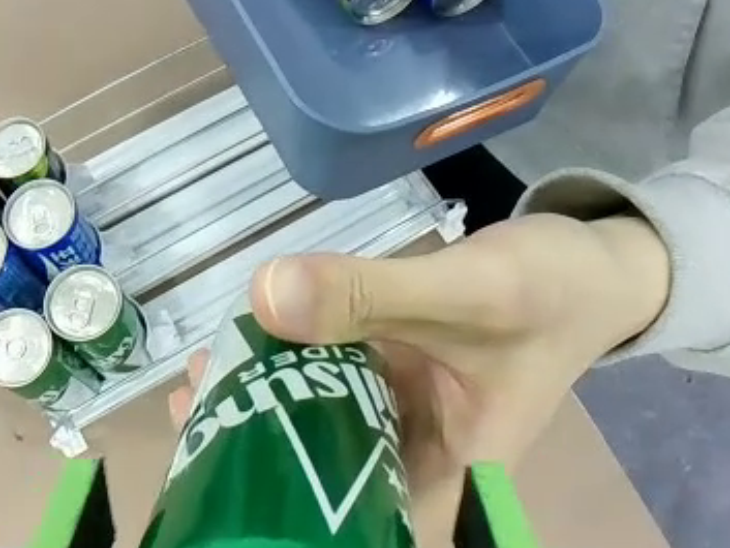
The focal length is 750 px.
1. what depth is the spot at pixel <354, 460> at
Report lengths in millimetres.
The spot at pixel <354, 460> lies at roughly 127mm from the camera.
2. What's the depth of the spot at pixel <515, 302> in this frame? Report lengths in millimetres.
The spot at pixel <515, 302> appears at a camera distance of 202mm.
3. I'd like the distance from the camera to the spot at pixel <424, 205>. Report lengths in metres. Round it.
Measured from the camera, the spot at pixel <424, 205> is 0.65m away.
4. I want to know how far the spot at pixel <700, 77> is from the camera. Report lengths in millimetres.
From where the picture was taken, the spot at pixel <700, 77> is about 454mm away.
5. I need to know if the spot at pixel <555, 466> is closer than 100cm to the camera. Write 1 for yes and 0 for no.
1
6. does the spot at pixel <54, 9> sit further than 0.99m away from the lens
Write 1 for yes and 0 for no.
0
